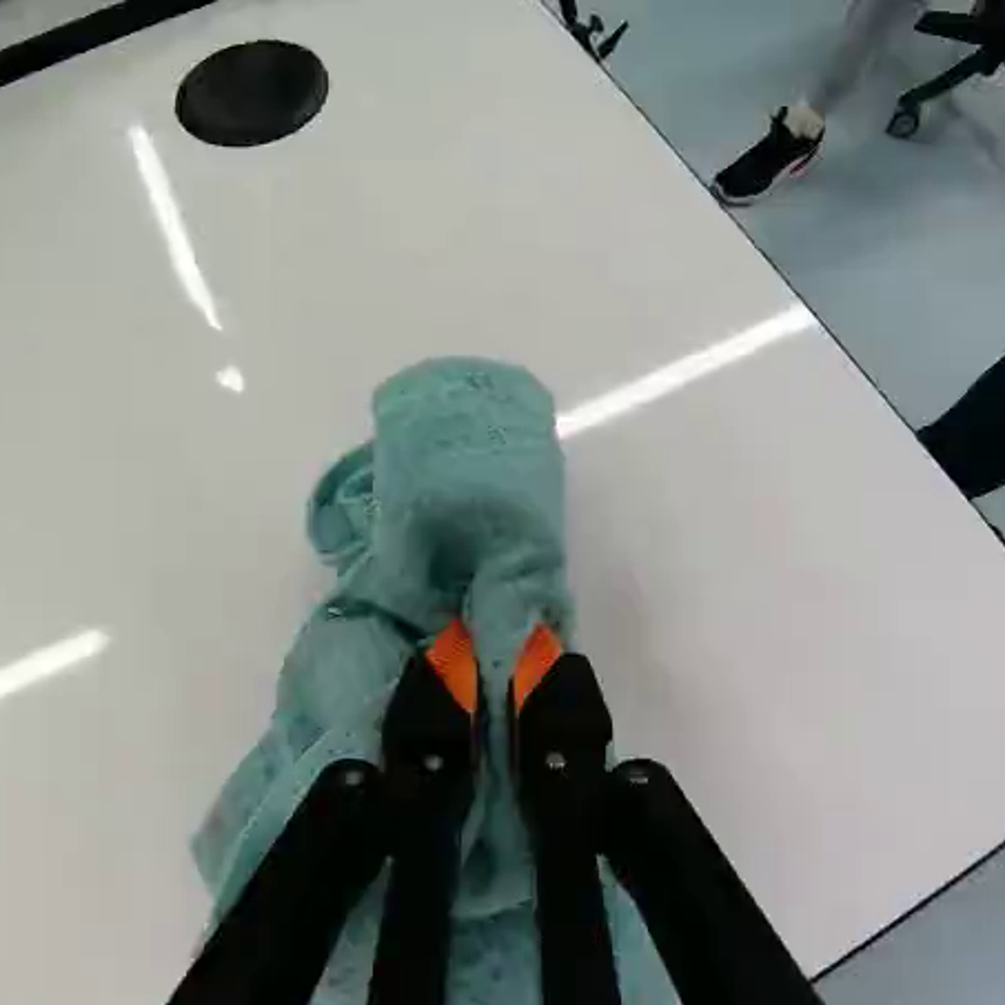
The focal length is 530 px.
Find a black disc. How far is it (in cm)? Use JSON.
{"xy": [251, 94], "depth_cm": 30.3}
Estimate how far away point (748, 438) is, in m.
0.239
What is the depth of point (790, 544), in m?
0.225
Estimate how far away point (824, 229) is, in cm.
124.4
